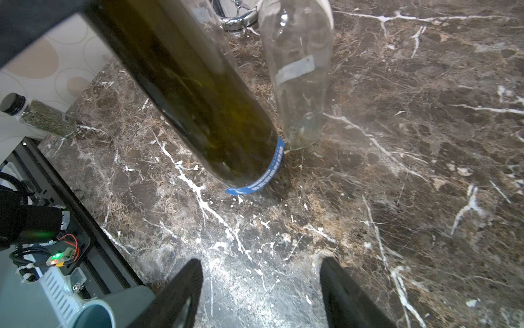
Tool tip moves 3.2 cm along its heading. Still short of the blue label at (262, 178) afterwards?
yes

